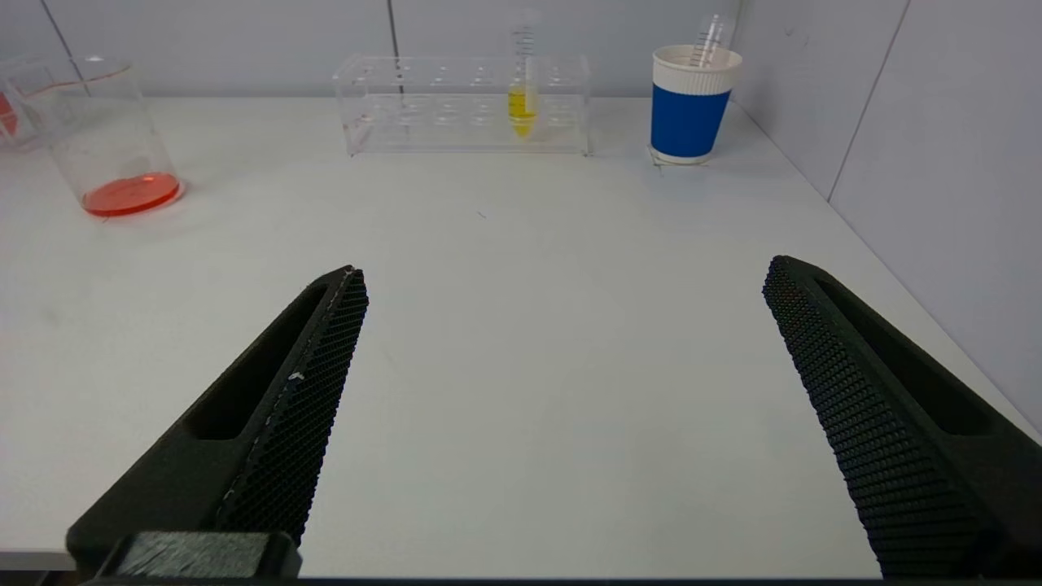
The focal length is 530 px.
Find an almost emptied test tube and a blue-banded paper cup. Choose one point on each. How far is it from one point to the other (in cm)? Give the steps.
Almost emptied test tube: pixel (523, 94), depth ≈ 49.4 cm
Blue-banded paper cup: pixel (693, 88), depth ≈ 45.0 cm
Offset across the image ≈ 14.5 cm
Depth offset = 49.4 − 45.0 = 4.4 cm
Straight-line distance = √(offset across the image² + depth offset²) = √(14.5² + 4.4²) = 15.2 cm
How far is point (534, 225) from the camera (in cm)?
41.6
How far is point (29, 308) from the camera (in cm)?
33.6
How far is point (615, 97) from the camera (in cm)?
65.6
